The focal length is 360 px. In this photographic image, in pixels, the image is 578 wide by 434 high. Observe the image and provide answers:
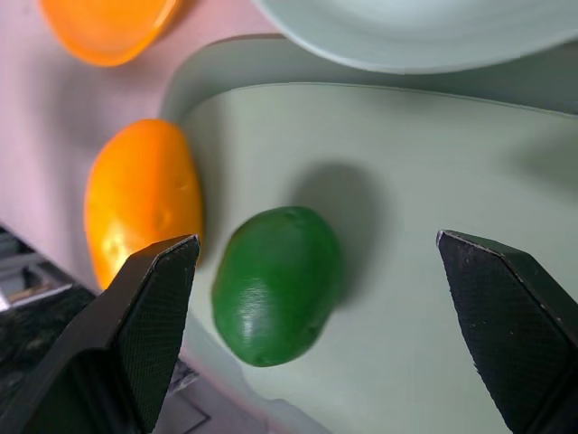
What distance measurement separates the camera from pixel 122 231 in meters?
0.179

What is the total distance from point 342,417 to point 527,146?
0.501 ft

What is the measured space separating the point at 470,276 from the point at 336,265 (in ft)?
0.220

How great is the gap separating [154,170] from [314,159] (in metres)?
0.080

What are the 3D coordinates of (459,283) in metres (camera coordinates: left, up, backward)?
(-0.044, -0.017, -0.091)

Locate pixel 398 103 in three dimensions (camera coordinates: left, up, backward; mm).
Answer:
(-44, 44, -137)

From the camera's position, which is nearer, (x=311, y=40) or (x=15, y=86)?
(x=311, y=40)

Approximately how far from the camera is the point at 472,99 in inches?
4.81

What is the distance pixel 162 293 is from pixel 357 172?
0.345ft

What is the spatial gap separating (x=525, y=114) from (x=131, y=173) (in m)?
0.168

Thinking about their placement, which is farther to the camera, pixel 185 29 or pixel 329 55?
pixel 185 29

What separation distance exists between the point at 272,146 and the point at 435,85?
0.081m

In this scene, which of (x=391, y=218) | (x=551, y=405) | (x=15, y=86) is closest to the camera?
(x=551, y=405)

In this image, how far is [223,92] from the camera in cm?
19.1

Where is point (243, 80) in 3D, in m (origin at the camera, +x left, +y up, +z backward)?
(0.022, 0.071, -0.181)

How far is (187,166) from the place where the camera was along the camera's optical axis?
191mm

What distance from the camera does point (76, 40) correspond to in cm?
23.0

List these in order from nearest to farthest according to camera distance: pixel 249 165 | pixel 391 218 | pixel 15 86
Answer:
pixel 391 218 < pixel 249 165 < pixel 15 86

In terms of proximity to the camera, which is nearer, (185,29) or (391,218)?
(391,218)

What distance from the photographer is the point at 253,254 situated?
0.458 feet

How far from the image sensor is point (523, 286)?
6.7 cm

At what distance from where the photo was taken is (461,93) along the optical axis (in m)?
0.124

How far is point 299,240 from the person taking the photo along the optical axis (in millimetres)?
140
